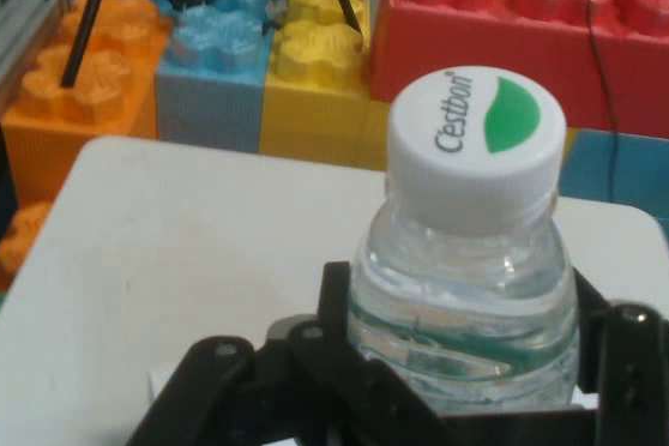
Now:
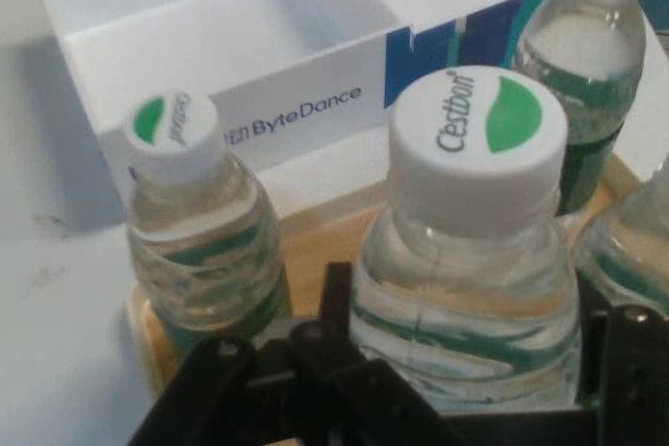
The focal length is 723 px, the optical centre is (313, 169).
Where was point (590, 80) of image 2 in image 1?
out of view
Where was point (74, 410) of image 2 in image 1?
out of view
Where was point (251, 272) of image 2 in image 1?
out of view
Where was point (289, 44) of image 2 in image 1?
out of view
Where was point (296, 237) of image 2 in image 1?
out of view
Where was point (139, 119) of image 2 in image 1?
out of view
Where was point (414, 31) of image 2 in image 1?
out of view
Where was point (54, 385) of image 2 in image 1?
out of view
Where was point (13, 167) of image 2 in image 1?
out of view
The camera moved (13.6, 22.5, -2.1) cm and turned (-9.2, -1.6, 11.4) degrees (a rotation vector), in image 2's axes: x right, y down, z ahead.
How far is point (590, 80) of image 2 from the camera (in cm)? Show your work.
In image 1: out of view, so can't triangulate
Depth ≈ 32.8 cm
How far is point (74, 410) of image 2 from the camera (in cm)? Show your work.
In image 1: out of view, so can't triangulate
Depth ≈ 37.0 cm
